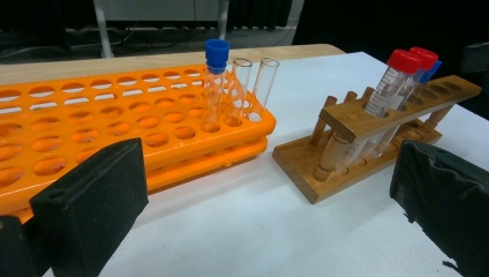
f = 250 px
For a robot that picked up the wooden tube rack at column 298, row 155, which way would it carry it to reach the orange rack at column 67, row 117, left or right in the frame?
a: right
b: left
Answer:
b
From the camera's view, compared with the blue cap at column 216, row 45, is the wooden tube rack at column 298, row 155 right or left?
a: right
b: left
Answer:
a
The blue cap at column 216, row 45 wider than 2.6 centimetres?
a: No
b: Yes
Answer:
a
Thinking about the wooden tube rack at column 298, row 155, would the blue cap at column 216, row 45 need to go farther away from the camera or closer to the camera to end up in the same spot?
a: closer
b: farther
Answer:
b
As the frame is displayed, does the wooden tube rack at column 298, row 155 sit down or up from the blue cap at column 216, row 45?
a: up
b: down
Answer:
b
